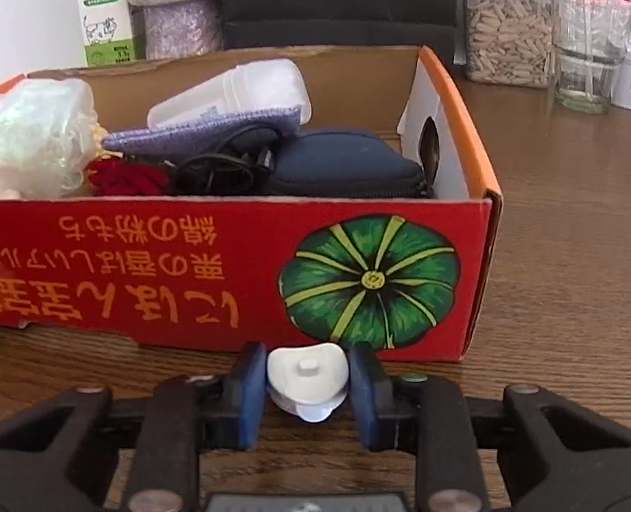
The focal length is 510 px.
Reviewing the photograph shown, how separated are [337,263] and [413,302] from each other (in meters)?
0.030

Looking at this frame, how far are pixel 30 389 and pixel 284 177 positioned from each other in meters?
0.139

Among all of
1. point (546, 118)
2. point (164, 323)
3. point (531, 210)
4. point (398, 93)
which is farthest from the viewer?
point (546, 118)

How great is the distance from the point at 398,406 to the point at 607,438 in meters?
0.040

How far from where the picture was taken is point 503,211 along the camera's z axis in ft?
0.920

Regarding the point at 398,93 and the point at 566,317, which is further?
the point at 398,93

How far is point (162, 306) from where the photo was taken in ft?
0.600

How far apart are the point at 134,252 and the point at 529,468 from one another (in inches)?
5.52

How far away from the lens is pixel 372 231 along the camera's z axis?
154 mm

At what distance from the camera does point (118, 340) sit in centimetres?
20.2

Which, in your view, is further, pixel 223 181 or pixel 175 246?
pixel 223 181

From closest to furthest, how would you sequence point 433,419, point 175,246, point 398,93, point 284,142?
point 433,419, point 175,246, point 284,142, point 398,93

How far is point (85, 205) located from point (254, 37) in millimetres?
437

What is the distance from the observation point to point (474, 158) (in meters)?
0.169

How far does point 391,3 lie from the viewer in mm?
478

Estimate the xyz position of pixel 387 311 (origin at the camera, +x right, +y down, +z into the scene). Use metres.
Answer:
(0.024, 0.019, 0.173)

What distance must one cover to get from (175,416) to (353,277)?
9.4cm

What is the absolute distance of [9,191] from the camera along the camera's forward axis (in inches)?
8.40

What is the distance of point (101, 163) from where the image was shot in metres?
0.237

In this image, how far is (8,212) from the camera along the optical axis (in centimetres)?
16.2

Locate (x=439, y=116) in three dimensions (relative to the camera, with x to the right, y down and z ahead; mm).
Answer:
(62, -69, 243)

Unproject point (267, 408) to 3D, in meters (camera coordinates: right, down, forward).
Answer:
(-0.017, 0.054, 0.174)

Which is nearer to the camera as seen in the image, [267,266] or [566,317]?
[267,266]
